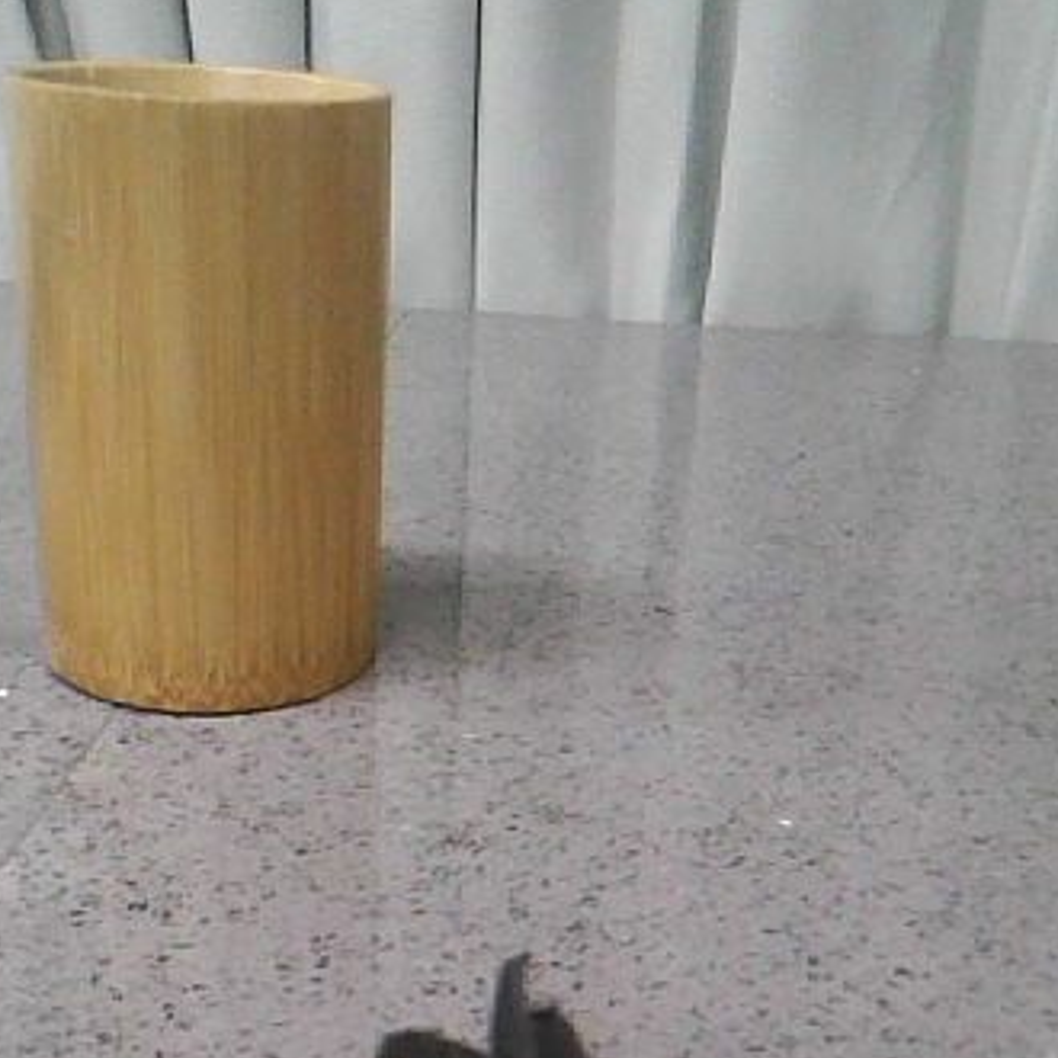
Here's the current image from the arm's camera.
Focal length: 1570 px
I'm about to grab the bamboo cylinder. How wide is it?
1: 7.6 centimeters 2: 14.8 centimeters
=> 1: 7.6 centimeters
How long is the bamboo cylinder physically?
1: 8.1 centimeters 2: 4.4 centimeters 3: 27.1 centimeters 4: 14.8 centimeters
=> 4: 14.8 centimeters
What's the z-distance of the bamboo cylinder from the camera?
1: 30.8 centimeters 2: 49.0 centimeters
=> 1: 30.8 centimeters
